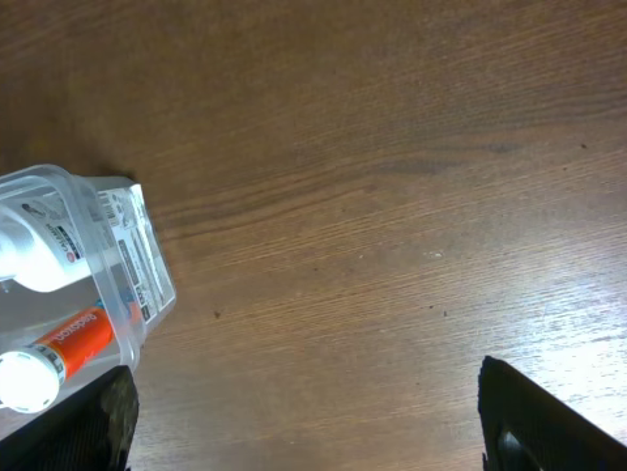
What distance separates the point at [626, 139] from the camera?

29.1 centimeters.

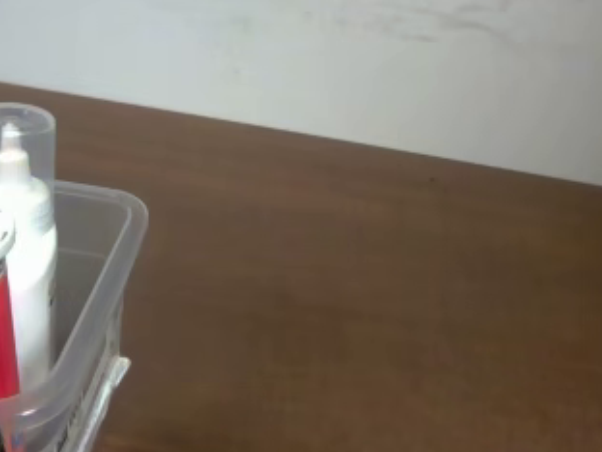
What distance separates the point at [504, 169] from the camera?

63.5 centimeters.

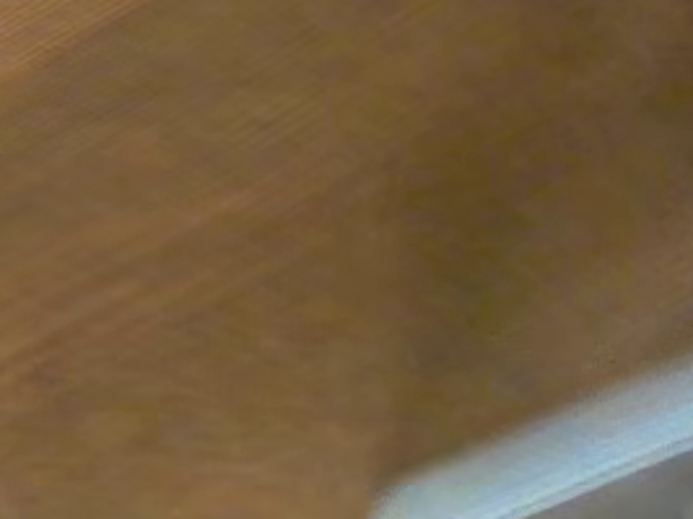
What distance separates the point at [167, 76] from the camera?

28.4 centimeters.

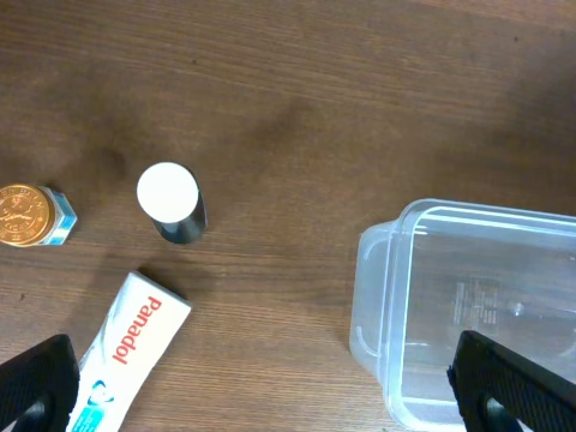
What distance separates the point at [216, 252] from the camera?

30.5 centimeters.

